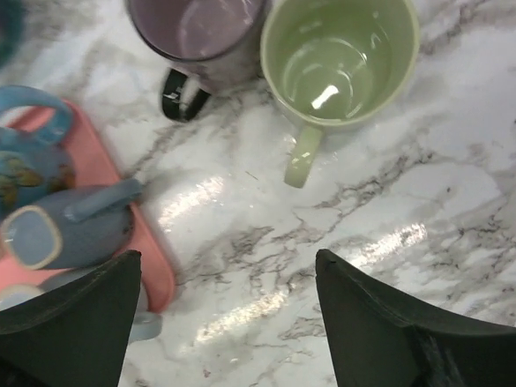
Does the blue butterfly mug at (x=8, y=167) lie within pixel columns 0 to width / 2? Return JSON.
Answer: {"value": "yes"}
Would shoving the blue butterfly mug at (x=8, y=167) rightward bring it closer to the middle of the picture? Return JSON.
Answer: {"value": "yes"}
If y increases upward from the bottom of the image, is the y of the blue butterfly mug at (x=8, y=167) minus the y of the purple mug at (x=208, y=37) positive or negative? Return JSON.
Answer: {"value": "negative"}
